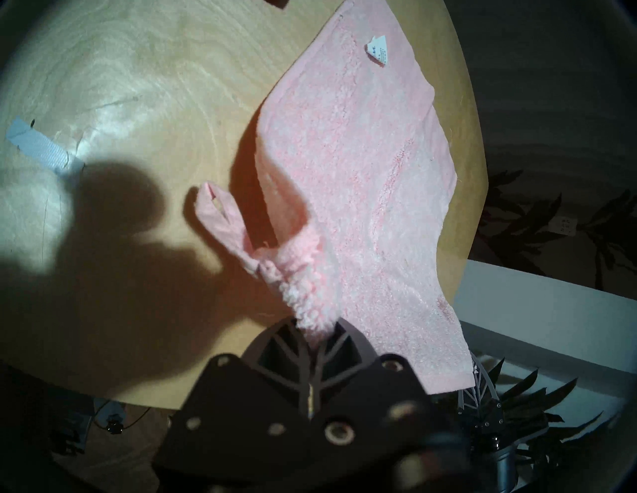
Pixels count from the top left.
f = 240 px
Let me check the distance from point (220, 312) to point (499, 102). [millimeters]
1207
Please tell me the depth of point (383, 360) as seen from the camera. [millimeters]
78
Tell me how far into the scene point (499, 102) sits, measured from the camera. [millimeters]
817
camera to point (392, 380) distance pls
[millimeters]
67
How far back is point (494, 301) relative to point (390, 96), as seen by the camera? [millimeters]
454
